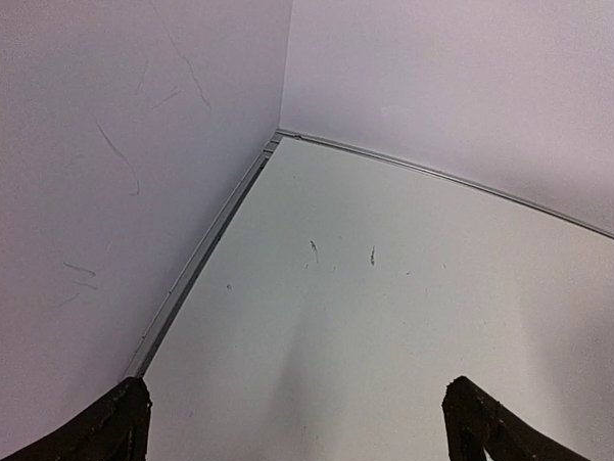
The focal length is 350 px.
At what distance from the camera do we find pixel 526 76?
15.59 inches

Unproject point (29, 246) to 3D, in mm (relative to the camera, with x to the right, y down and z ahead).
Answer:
(-139, 9, 135)

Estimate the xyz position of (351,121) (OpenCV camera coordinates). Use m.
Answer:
(0.071, -0.172, 0.527)

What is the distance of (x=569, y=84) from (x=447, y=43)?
19.7 centimetres

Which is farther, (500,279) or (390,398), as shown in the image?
(500,279)

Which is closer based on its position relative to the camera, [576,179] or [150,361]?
[150,361]

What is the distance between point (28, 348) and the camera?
14.1 cm

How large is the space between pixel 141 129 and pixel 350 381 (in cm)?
24.4

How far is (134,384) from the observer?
0.280ft

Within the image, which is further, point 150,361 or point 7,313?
point 150,361

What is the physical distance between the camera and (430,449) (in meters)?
0.222

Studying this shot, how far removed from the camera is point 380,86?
0.478 m

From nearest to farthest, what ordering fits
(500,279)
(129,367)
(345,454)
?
(345,454) → (129,367) → (500,279)

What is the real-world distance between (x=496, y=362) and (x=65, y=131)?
37.6 centimetres

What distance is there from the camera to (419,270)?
0.354 meters

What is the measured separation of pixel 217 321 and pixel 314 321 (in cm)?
8.4

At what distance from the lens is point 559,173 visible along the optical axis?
1.543 feet

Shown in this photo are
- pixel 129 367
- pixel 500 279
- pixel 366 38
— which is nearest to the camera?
pixel 129 367

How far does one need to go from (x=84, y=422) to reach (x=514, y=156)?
1.944ft

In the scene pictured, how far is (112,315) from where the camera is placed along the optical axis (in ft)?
0.721

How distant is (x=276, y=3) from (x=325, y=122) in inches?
8.48

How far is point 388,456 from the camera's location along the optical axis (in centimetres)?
21.7

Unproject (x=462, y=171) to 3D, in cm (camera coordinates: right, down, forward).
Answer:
(25.5, -9.6, 52.8)
